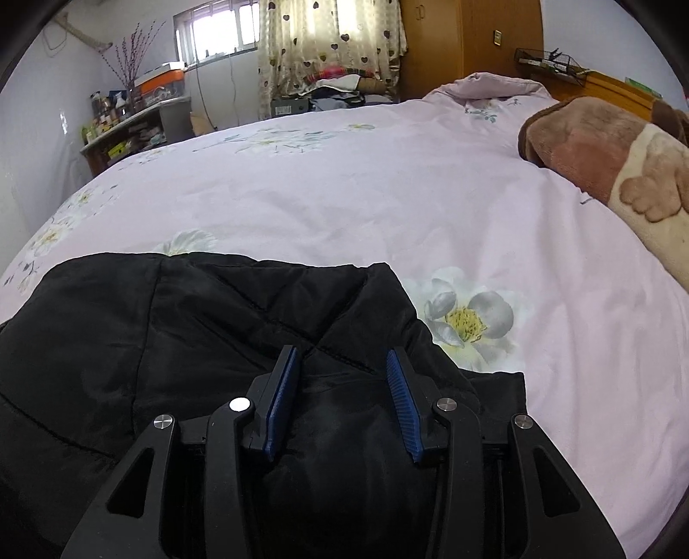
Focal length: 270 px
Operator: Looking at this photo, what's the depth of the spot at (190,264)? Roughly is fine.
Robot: 7 in
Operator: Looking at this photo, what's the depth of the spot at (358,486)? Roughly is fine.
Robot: 3 in
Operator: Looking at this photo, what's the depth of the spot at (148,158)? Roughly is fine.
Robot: 27 in
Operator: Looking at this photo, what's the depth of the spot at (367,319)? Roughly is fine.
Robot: 6 in
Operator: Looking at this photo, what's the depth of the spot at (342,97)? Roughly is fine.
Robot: 46 in
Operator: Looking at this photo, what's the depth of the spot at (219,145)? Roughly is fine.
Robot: 22 in
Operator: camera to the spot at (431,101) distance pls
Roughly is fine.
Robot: 33 in
